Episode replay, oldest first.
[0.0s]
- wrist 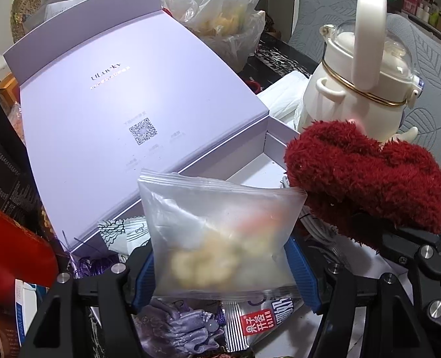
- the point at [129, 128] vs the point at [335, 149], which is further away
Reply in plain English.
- Between the point at [129, 128] and the point at [335, 149], the object deeper in the scene is the point at [129, 128].
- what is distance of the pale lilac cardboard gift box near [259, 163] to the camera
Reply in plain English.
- The pale lilac cardboard gift box near [259, 163] appears at a camera distance of 0.221 meters.
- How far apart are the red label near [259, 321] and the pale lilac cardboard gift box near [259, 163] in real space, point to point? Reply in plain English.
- The red label near [259, 321] and the pale lilac cardboard gift box near [259, 163] sit about 0.163 meters from each other.
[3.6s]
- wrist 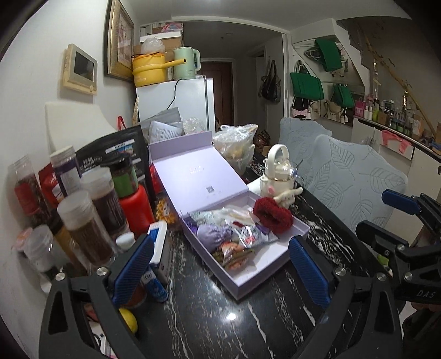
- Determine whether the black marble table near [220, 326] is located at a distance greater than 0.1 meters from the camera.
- yep
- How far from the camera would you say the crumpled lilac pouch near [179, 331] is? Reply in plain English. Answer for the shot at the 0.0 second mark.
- The camera is separated from the crumpled lilac pouch near [179, 331] by 0.083 meters.
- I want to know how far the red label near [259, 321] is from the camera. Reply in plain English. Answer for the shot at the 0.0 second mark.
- The photo places the red label near [259, 321] at a depth of 0.092 meters.
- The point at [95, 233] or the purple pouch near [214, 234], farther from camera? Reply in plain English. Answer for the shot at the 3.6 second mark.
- Checking the point at [95, 233] against the purple pouch near [214, 234], the farther from the camera turns out to be the purple pouch near [214, 234].
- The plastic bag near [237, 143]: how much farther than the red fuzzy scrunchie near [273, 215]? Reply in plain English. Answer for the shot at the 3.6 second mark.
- The difference in camera distance, the plastic bag near [237, 143] minus the red fuzzy scrunchie near [273, 215], is 0.222 meters.
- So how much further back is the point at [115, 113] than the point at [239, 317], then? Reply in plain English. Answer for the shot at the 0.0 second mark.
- From the camera, the point at [115, 113] is more distant than the point at [239, 317] by 0.060 meters.
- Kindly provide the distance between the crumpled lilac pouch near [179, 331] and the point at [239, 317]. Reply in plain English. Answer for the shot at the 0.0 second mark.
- Straight-line distance, the crumpled lilac pouch near [179, 331] to the point at [239, 317]: 0.034 meters.
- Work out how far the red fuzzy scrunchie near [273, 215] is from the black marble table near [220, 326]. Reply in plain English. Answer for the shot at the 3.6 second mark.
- The real-world distance between the red fuzzy scrunchie near [273, 215] and the black marble table near [220, 326] is approximately 0.264 meters.
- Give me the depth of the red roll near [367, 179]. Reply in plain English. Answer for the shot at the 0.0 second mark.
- The z-distance from the camera to the red roll near [367, 179] is 0.070 meters.
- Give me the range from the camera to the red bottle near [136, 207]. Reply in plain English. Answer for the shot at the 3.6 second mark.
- The camera is separated from the red bottle near [136, 207] by 0.320 meters.
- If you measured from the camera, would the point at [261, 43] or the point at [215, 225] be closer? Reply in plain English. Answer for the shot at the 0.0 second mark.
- Comparing how far the point at [261, 43] and the point at [215, 225] are from the camera, the nearer is the point at [215, 225].
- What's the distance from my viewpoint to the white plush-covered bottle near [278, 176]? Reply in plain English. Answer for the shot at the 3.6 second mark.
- The white plush-covered bottle near [278, 176] lies at roughly 0.415 meters from the camera.
